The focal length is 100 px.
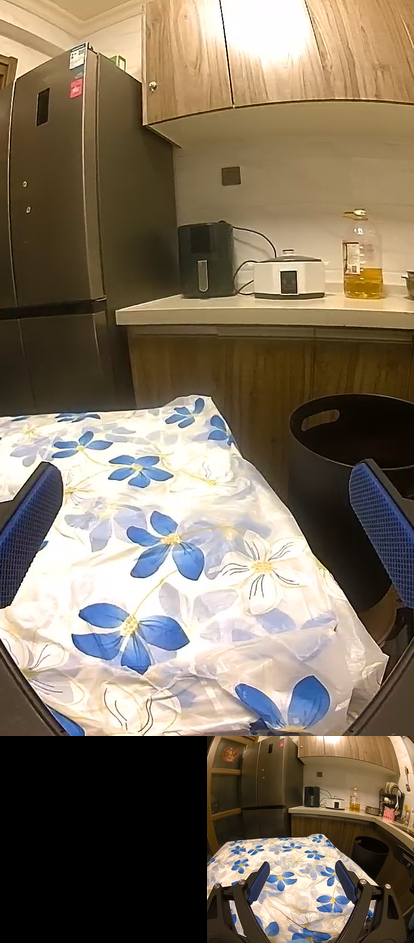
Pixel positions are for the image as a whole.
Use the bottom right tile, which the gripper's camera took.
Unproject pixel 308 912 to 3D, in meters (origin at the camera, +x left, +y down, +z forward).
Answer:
(0.000, 0.204, 0.216)

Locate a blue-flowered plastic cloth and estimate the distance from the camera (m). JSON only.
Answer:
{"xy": [288, 863], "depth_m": 0.391}

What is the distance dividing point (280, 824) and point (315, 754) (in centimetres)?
103.0

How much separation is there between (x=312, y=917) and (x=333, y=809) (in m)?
1.137

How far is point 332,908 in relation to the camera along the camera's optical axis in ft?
0.753

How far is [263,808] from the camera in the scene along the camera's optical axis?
0.981m

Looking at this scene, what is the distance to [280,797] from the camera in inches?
35.21

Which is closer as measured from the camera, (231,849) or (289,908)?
(289,908)

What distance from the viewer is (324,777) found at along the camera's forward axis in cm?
130.3

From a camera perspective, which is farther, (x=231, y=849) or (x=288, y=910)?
(x=231, y=849)

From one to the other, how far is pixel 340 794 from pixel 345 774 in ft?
1.212

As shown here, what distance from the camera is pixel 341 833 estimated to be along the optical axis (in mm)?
1039

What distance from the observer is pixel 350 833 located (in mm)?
1015

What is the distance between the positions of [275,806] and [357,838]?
0.843 m

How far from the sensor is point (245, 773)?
2.747ft

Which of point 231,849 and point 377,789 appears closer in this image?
point 231,849

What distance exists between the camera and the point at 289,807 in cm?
105.9

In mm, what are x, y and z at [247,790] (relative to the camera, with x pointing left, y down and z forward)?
(803, -631, 936)
